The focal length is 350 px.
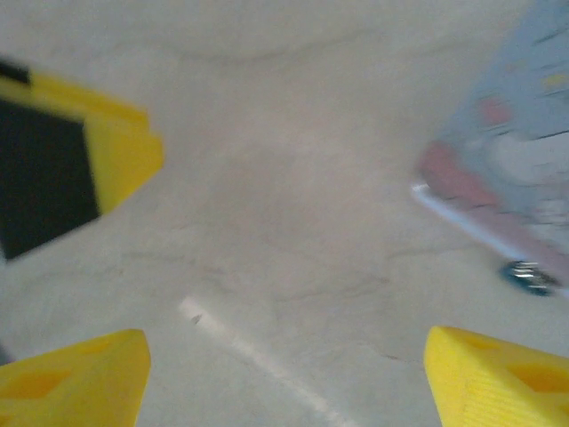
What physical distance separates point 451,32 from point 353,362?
0.25m

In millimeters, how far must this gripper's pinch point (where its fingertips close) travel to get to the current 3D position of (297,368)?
196

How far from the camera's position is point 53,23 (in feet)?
1.20

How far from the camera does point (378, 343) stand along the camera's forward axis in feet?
0.83

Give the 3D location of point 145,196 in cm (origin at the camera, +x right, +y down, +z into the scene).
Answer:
(-12.4, -1.7, 31.9)

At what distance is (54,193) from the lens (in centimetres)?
11.7

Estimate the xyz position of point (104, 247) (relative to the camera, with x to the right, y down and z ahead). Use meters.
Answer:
(-0.168, 0.031, 0.331)

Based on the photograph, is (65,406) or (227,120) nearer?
(65,406)

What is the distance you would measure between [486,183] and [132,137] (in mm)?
161

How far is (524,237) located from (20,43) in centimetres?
49.4

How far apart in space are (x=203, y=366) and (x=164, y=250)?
105mm

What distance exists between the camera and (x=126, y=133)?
0.421ft

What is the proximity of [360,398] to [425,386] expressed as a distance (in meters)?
0.05

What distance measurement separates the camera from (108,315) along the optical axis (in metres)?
0.33

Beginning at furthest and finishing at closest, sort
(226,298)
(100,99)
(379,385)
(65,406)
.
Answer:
(226,298) > (379,385) > (100,99) > (65,406)

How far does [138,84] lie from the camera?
1.073ft

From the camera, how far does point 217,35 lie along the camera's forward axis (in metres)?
0.30

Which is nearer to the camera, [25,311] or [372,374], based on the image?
[372,374]

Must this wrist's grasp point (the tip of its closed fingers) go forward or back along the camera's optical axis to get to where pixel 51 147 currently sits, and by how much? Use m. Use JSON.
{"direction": "forward", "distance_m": 0.019}

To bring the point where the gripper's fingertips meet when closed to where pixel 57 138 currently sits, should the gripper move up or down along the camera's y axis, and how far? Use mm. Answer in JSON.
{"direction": "up", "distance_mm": 60}

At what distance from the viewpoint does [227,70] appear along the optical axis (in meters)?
0.30

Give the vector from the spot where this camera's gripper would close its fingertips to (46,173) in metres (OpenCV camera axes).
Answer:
(-0.078, -0.048, 0.021)

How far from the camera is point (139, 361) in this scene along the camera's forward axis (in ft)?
0.29

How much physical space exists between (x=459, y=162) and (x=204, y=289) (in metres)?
0.22

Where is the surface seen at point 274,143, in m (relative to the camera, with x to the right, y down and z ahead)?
(-0.005, -0.057, 0.283)

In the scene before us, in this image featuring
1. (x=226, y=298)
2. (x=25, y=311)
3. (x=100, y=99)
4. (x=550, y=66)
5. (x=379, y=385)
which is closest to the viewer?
(x=550, y=66)

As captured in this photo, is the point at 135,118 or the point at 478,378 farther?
the point at 135,118
